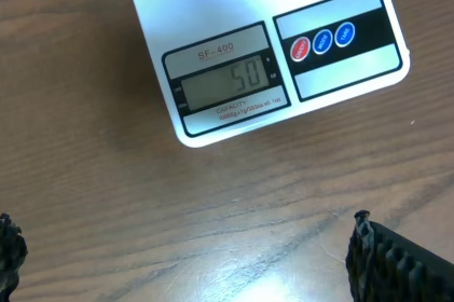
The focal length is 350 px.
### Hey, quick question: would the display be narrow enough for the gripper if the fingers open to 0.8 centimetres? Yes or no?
no

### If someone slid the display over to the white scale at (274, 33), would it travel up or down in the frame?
up

